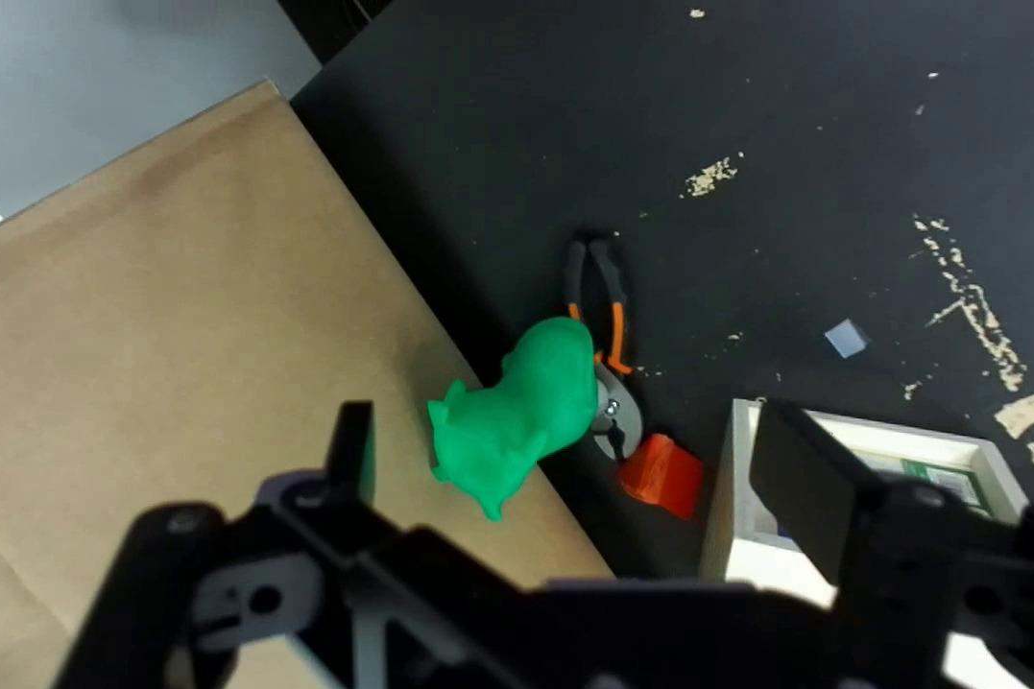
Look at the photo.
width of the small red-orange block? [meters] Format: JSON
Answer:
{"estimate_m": 0.057}
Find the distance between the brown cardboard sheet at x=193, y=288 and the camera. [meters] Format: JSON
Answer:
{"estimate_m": 0.389}
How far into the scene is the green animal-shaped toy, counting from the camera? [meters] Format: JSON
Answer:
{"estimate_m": 0.426}
